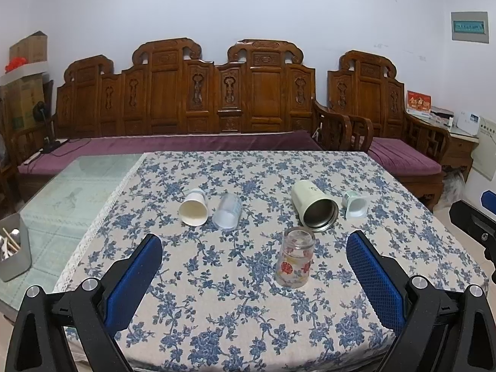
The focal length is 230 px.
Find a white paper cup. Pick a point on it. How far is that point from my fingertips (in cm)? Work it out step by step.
Where the fingertips would meet: at (254, 230), depth ≈ 13.1 cm
White paper cup: at (193, 211), depth ≈ 52.5 cm
Ahead = object depth − fingertip depth = 52.5 − 13.1 = 39.4 cm
Right of the fingertips ≈ -14.4 cm
Down from the fingertips ≈ 6.5 cm
Straight-line distance = √(ahead² + right² + down²) = √(39.4² + (-14.4)² + 6.5²) = 42.4 cm
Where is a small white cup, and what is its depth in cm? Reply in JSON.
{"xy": [357, 205], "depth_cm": 56.6}
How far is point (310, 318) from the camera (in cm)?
32.4
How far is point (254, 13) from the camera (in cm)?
136.7
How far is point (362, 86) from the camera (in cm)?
155.7
